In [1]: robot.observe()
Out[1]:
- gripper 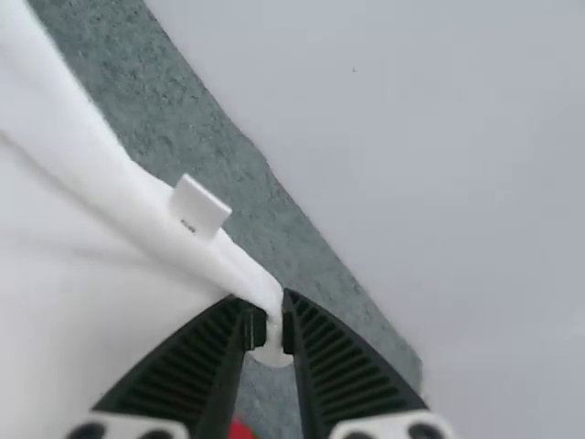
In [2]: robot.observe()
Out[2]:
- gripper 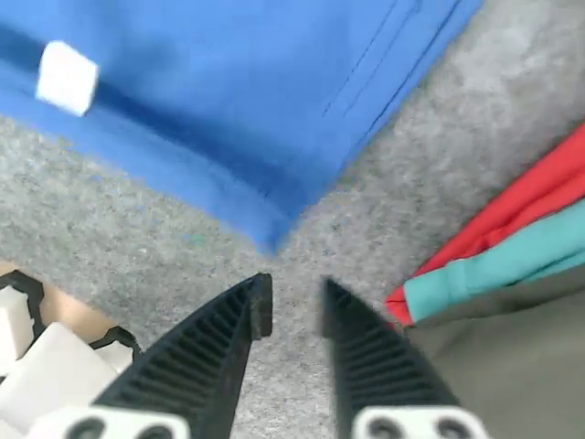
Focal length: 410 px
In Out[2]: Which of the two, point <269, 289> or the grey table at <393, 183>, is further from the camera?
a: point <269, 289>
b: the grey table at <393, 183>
b
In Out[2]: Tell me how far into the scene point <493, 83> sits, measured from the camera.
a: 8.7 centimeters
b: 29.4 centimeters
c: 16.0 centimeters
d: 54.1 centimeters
c
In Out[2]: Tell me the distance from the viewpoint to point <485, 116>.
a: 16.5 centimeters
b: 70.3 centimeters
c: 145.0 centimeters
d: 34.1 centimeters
a
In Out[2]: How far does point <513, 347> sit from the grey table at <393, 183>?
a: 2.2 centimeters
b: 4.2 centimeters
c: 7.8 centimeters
c
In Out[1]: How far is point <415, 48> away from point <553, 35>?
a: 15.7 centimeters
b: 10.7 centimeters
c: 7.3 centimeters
b
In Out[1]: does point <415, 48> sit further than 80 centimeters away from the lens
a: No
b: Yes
a
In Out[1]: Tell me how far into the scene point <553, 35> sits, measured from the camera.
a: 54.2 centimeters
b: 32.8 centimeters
b
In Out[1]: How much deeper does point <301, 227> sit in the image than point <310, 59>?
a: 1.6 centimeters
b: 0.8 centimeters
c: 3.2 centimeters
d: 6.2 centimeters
d
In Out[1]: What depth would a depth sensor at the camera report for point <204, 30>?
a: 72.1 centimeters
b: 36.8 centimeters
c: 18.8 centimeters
b
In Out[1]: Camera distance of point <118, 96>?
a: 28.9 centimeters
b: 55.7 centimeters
a
